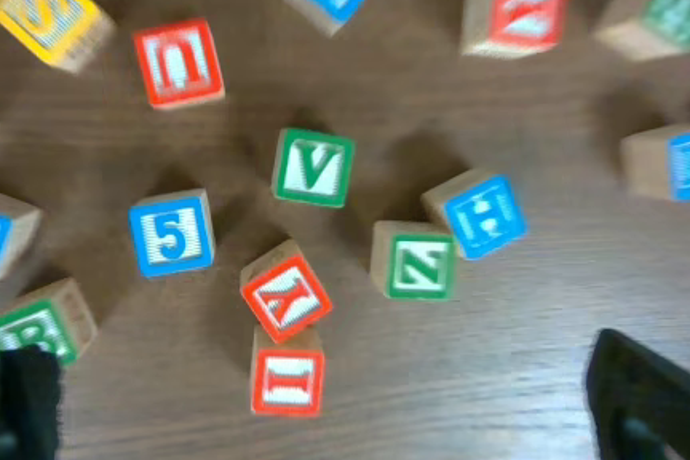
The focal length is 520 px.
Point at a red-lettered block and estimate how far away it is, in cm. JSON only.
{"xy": [176, 56], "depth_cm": 21.1}
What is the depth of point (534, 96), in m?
0.263
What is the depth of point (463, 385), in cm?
27.6
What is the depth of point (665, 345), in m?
0.287
